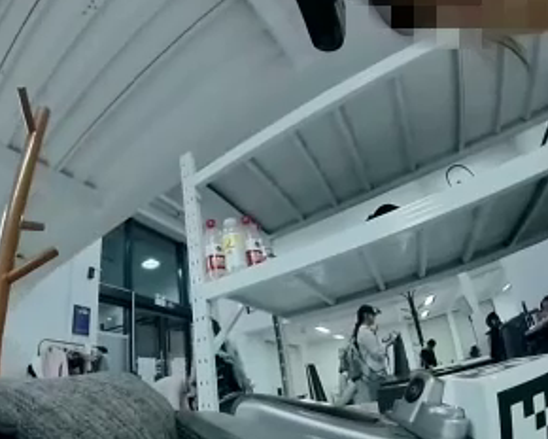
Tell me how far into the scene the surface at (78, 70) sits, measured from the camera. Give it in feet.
4.8
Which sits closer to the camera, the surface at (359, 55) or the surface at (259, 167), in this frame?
surface at (259, 167)
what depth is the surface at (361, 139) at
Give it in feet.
3.6
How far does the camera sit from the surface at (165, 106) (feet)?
6.3
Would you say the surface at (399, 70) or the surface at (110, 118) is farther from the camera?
surface at (110, 118)
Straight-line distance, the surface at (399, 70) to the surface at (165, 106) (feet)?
5.1
